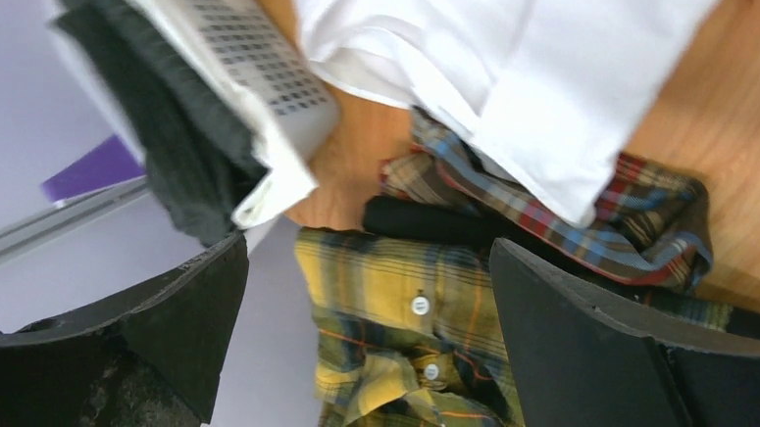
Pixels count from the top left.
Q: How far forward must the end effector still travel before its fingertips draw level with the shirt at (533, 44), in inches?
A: Close to 5.7 in.
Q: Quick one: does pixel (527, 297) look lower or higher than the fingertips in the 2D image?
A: In the 2D image, pixel (527, 297) appears lower than the fingertips.
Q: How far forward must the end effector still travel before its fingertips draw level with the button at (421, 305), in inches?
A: Close to 1.9 in.
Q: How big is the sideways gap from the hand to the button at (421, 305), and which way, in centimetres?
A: Looks like 3.5 cm right.
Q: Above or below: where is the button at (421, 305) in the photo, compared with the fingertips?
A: In the photo, the button at (421, 305) is below the fingertips.
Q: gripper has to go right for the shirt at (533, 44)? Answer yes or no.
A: Yes
